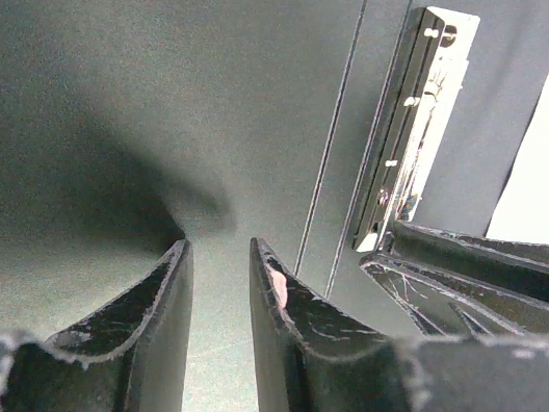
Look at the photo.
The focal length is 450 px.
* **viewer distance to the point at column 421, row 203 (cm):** 21.3
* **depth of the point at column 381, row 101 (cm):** 17.1
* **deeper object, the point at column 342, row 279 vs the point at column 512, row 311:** point at column 342, row 279
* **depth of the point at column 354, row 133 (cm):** 17.1
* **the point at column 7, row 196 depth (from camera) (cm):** 10.9
